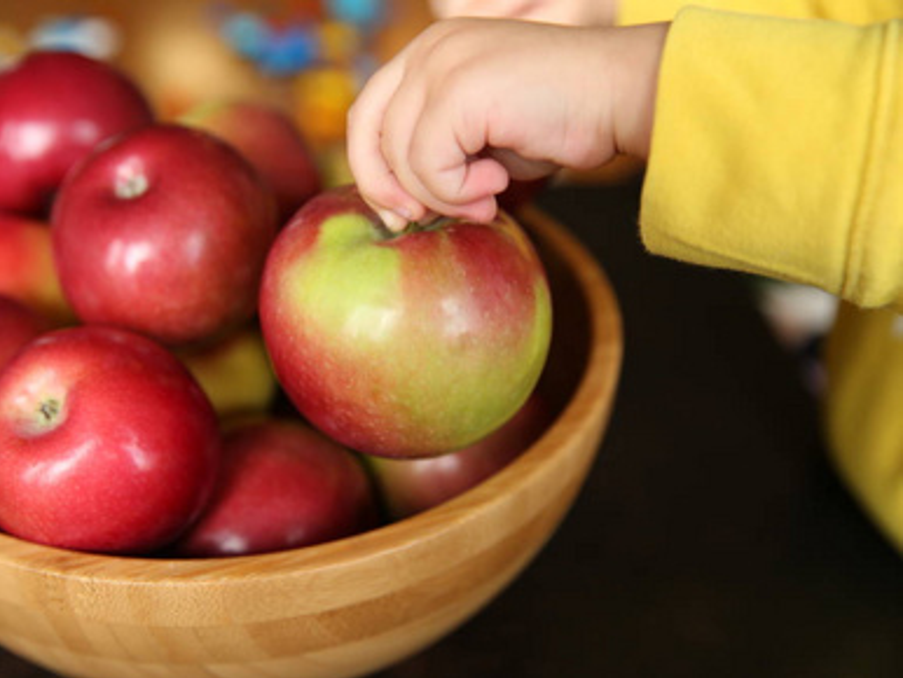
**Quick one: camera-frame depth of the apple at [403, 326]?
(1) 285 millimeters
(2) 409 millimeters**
2

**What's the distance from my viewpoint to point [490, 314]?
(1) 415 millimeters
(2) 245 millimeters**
1

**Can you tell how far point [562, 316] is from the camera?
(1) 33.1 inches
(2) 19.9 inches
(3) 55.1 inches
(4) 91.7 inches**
2

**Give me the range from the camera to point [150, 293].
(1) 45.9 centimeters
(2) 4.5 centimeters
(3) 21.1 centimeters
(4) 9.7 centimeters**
1

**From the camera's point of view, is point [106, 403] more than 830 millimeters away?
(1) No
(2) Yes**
1

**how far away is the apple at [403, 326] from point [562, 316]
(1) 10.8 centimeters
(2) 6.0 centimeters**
1

